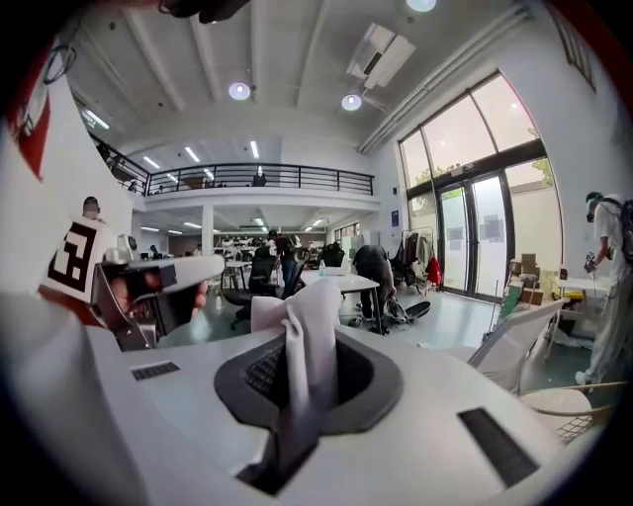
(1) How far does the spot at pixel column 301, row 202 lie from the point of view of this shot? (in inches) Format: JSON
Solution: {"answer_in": 175}
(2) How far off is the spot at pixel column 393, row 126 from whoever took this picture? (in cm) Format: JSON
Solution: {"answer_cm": 339}
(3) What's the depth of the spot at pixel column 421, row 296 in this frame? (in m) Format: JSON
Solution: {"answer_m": 2.82}
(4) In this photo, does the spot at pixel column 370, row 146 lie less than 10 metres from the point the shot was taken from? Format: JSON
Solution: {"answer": true}
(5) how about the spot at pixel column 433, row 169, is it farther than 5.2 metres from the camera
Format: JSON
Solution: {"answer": false}
